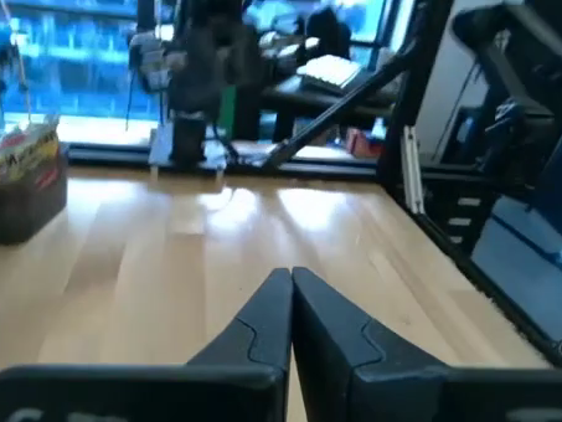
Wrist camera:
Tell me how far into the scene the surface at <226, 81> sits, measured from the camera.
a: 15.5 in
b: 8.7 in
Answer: a
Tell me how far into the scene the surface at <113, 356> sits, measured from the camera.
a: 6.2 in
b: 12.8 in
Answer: b
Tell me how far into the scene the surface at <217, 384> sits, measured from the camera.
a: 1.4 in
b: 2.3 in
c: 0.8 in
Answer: a
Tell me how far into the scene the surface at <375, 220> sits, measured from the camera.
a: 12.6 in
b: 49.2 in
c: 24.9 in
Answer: c
